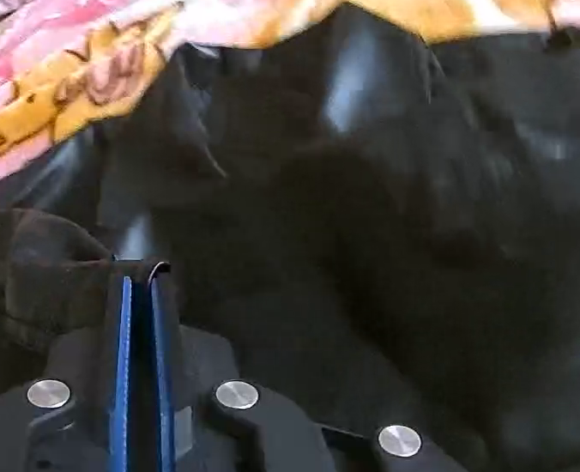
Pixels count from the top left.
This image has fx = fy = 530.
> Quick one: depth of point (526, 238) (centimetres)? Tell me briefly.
From where the picture was taken, point (526, 238) is about 18.2 centimetres away.
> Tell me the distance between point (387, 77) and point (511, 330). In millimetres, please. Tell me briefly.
From point (387, 77) to point (511, 330) it is 154 millimetres.
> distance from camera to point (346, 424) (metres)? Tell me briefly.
In this image, the depth of point (346, 424) is roughly 0.186 metres.
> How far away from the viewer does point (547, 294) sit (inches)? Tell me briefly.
From where the picture was taken, point (547, 294) is about 6.8 inches away.
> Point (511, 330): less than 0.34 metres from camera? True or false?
true
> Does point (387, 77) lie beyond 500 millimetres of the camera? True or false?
false
